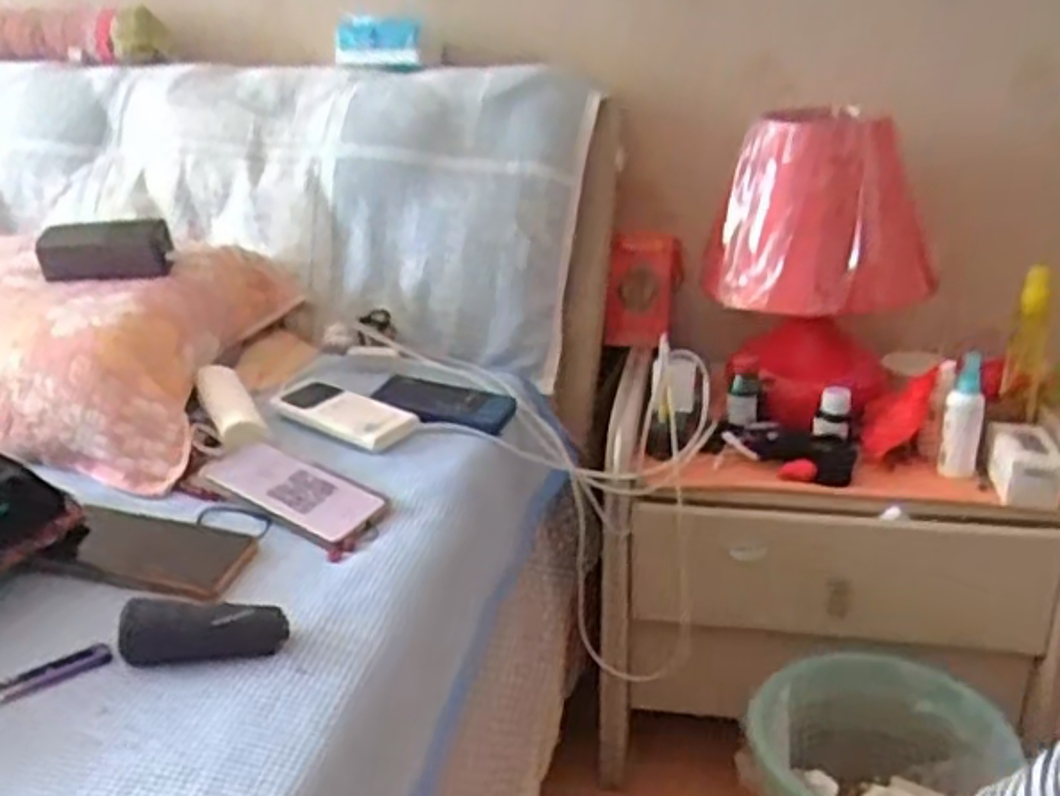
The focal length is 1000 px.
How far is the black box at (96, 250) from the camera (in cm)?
105.0
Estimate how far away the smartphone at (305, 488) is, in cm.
86.9
